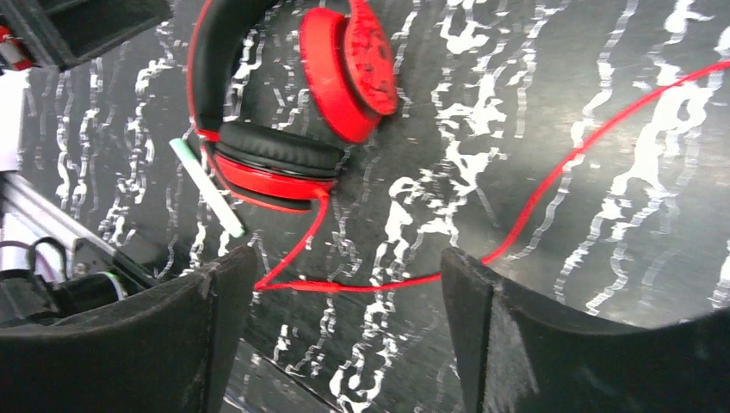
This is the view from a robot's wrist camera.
**In the camera view, which horizontal direction from the gripper is the dark ear cup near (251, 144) in?**
left

**Is the red headphones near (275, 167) located at a straight-line distance of at most 8.6 inches from the gripper's fingertips? Write 1 for yes and 0 for no.**
1

**If the gripper travels 7.9 inches the way it's pointing, do its fingertips stop short of the point level with the dark ear cup? Write 1 for yes and 0 for no.**
0

